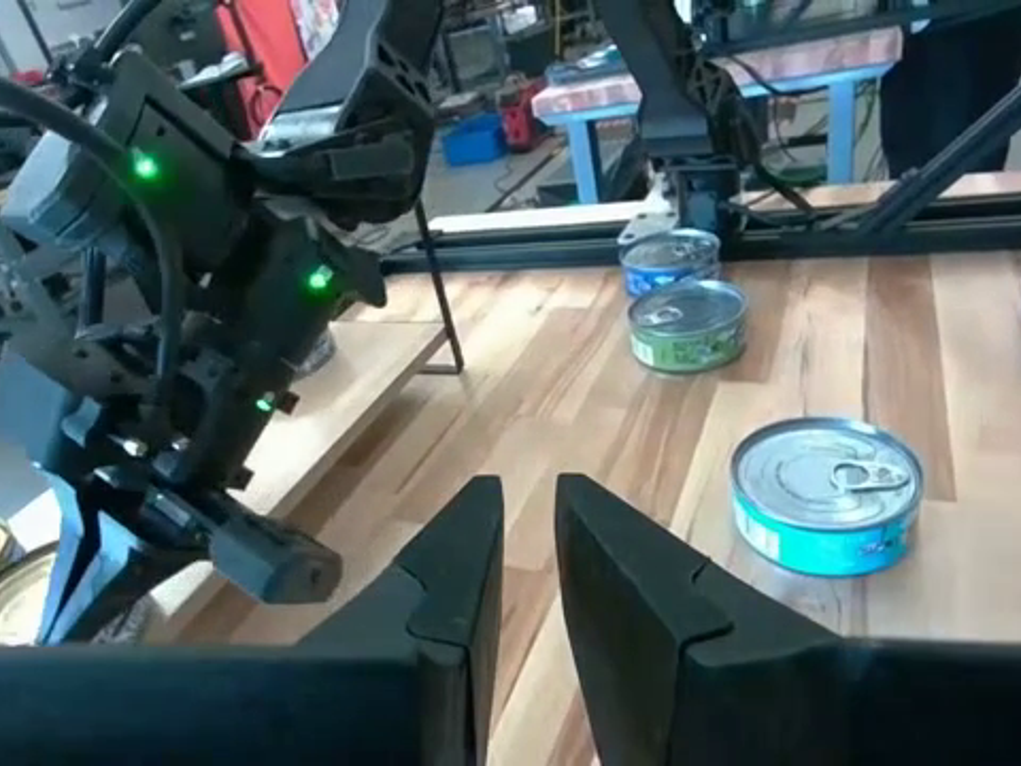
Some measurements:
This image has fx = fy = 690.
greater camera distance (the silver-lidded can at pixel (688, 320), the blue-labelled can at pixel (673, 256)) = the blue-labelled can
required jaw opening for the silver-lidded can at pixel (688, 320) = 3.1 in
